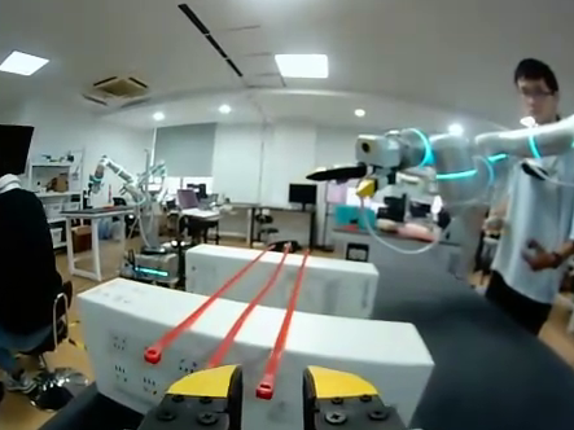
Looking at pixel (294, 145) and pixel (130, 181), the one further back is pixel (294, 145).
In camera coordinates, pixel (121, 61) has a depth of 2.53 meters.
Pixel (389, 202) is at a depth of 4.04 meters.
